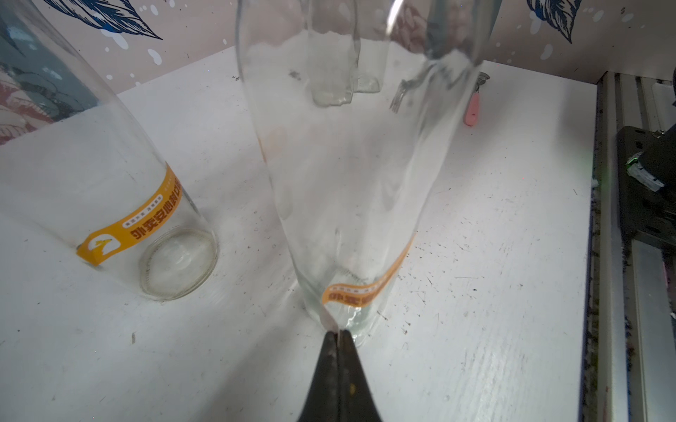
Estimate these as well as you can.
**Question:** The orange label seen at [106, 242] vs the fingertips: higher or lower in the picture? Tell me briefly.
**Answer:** The orange label seen at [106, 242] is higher in the picture.

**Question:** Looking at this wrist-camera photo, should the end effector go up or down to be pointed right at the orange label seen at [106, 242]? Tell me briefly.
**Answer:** Up from the camera's view.

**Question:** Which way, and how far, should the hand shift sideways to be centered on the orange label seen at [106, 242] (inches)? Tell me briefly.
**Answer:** 5.1 inches left, roughly.

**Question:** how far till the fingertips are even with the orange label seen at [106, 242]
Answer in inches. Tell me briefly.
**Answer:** 2.0 inches forward.

